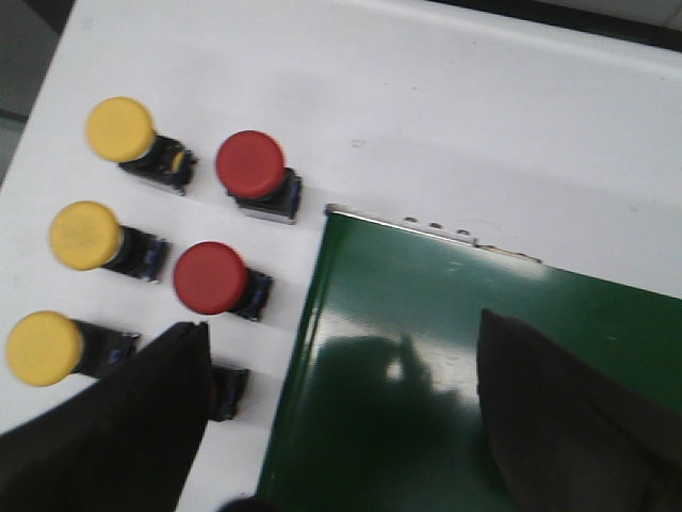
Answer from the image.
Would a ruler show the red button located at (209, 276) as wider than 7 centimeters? No.
